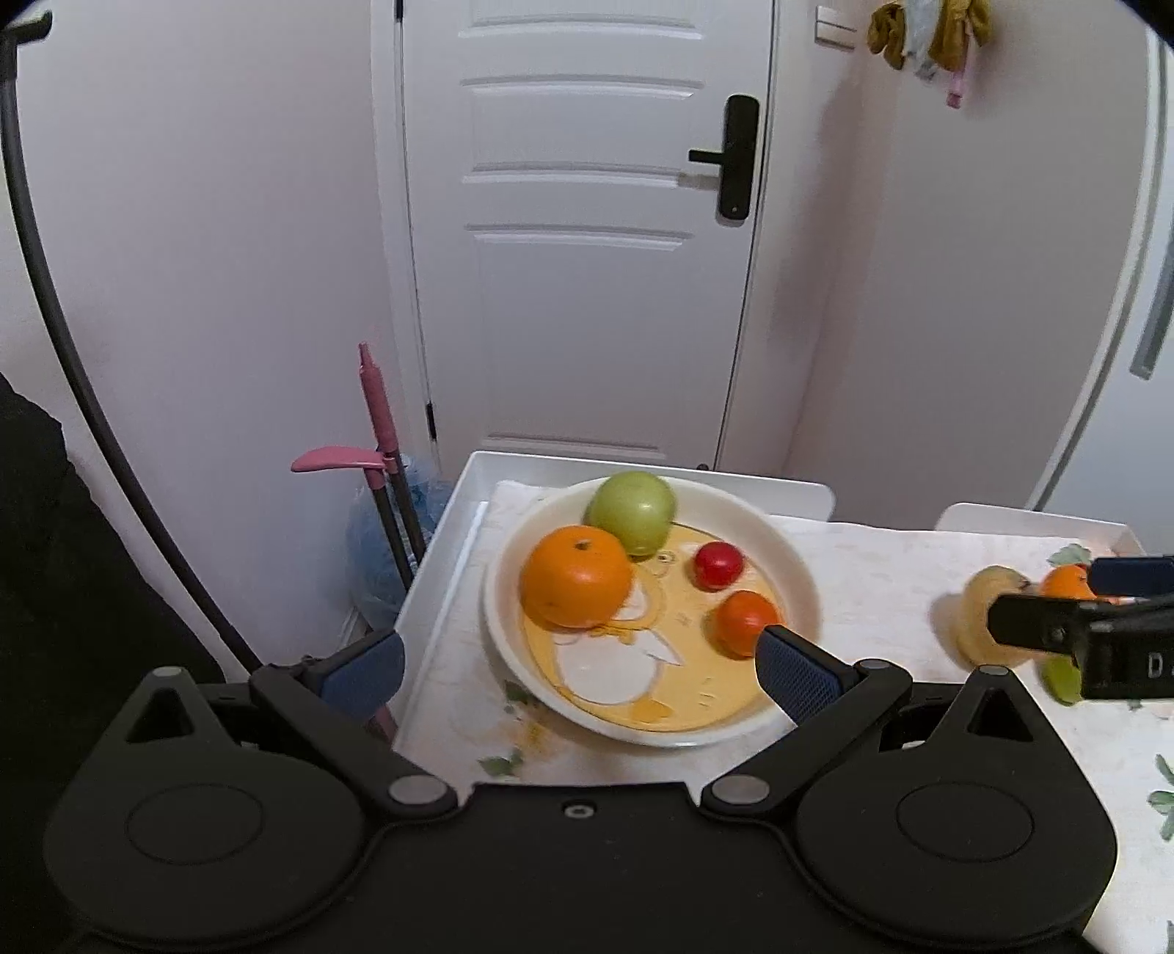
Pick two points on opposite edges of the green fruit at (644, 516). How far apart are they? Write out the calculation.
Physical size: about 5.2 cm
Opposite edges: (602, 484), (668, 534)
Size in the image = sqrt((668 - 602)^2 + (534 - 484)^2) = 83 px
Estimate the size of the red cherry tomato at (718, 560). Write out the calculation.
Physical size: about 3.0 cm
Opposite edges: (718, 541), (718, 589)
Size in the image = 589 - 541 = 48 px
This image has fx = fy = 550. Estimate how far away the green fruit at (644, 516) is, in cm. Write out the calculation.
Depth = focal length * physical size / size in the image = 550 * 5.2 / 83 = 34.5 cm
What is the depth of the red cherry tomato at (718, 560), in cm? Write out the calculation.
Depth = focal length * physical size / size in the image = 550 * 3.0 / 48 = 34.4 cm
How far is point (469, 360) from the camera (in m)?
1.318
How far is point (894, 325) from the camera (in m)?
0.789
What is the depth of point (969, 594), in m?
0.296
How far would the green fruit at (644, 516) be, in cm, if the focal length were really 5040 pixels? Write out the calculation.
Depth = focal length * physical size / size in the image = 5040 * 5.2 / 83 = 315.8 cm
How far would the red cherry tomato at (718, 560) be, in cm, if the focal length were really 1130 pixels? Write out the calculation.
Depth = focal length * physical size / size in the image = 1130 * 3.0 / 48 = 70.6 cm
